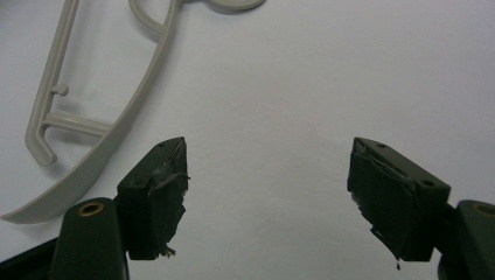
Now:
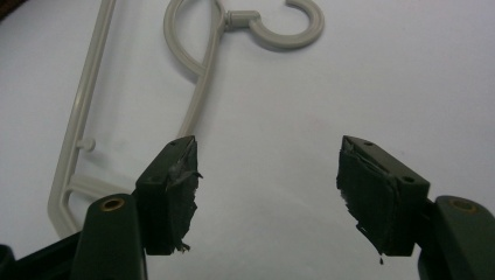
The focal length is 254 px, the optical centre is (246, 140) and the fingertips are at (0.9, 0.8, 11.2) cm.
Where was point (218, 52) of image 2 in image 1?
[178, 17]
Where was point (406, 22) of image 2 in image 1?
out of view
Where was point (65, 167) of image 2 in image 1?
[40, 109]
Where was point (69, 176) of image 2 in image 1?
[44, 115]
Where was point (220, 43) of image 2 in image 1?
[179, 11]
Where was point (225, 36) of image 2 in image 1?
[185, 6]
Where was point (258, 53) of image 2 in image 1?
[213, 16]
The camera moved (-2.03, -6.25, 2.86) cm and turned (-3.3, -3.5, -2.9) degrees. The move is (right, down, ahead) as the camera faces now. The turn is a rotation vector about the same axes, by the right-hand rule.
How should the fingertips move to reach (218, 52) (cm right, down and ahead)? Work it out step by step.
Same point in image 1: (178, 17)
Lens distortion: small
Corrected for the turn = (178, 17) rotated by (3.3, 3.5, 2.9) degrees = (199, -3)
Disparity in y = -3 − 52 = -55 px
Pixels from centre = -3 − 140 = -143 px
Depth = (focal length × move down − pixels from centre × move ahead) / disparity = (254 × (-6.25) − (-143) × 2.86) / (-55) = (-1587.5 − (-408.98)) / (-55) = -1178.52 / (-55) = 21.4 cm
Right of the camera = (x − centre x) × depth / focal length = (218 − 246) × 21.4 / 254 = -2.4 cm
Down from the camera = (y − centre y) × depth / focal length = (52 − 140) × 21.4 / 254 = -7.4 cm
From the fingertips = (right, down, depth) − fingertips = (-2.4, -7.4, 21.4) − (0.9, 0.8, 11.2) = (-3.3, -8.2, 10.2) cm
Between the fingers? no
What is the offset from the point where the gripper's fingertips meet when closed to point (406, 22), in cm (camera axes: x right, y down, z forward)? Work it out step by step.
Same point in image 1: out of view, so can't triangulate
Depth by eye ≈ 21.0 cm
Right of the camera ≈ 13.4 cm
Down from the camera ≈ -9.9 cm
From the fingertips = (right, down, depth) − fingertips = (13.4, -9.9, 21.0) − (0.9, 0.8, 11.2) = (12.5, -10.7, 9.8) cm
Between the fingers? no
